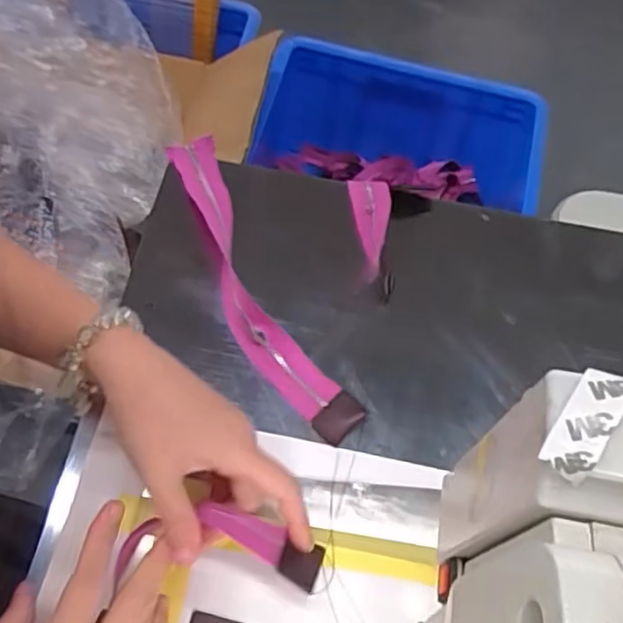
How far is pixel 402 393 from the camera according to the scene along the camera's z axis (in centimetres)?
48.8

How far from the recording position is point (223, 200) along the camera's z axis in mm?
544

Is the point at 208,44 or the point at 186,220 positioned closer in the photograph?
the point at 186,220

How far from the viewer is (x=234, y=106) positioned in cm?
78.7

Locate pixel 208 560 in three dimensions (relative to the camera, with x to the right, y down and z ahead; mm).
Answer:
(-65, 156, 407)

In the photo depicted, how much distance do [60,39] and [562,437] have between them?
81.6 cm

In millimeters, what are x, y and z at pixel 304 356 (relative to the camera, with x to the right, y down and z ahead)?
(-6, 33, 477)

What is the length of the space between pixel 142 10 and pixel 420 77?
393 mm

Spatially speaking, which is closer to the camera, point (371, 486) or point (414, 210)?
point (371, 486)

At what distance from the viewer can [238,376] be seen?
47.7 cm

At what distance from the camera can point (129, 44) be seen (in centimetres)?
84.8

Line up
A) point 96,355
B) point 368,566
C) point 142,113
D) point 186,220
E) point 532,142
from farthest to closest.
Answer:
point 532,142 > point 142,113 > point 186,220 > point 368,566 > point 96,355

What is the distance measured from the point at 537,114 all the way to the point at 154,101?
496mm

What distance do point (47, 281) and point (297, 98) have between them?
0.669m

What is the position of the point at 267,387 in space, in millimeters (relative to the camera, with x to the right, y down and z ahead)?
(-32, 54, 470)

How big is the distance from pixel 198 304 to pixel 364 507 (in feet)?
0.626

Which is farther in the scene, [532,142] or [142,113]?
[532,142]

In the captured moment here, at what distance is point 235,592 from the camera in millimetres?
399

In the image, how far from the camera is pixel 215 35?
96.1 centimetres

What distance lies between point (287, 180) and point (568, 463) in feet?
1.322

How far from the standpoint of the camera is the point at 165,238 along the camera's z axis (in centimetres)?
52.1

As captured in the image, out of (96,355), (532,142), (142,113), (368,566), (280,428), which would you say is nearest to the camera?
(96,355)

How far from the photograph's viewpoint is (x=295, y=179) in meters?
0.557
